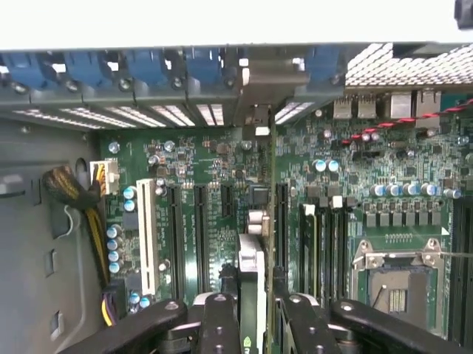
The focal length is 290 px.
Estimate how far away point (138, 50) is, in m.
0.097
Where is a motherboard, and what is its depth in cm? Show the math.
Location: (365, 193)
Edge pixels: (106, 209), (450, 225)
Span in the image = √((450 − 106)² + (225 − 209)²) = 344 px
True span ≈ 27.7 cm
Depth = focal length × true span ÷ span in the image = 290 × 27.7 ÷ 344 = 23.4 cm
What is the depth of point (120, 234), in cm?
22.7
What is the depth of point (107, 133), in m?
0.223
